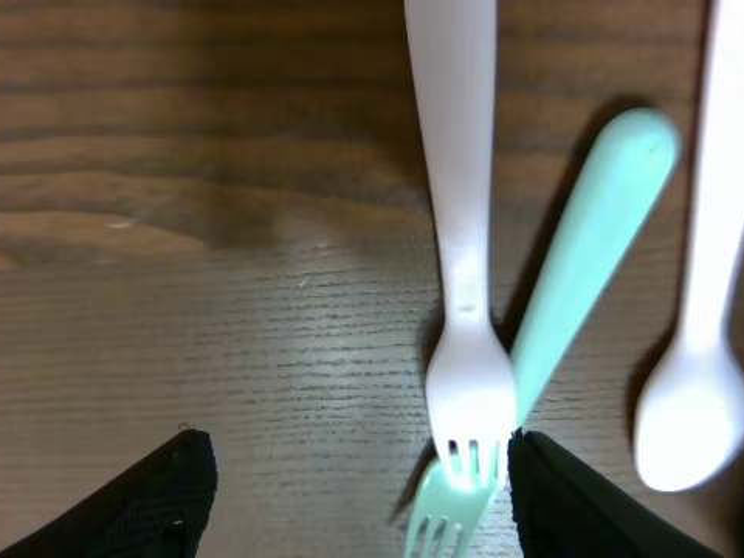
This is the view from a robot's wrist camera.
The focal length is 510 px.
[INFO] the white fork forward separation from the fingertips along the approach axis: 4.3 cm.
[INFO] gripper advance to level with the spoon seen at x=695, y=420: 4.6 cm.
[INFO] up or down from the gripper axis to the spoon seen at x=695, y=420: Down.
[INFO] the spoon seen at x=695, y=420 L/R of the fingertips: Right.
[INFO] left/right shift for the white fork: Right: 3.3 cm.
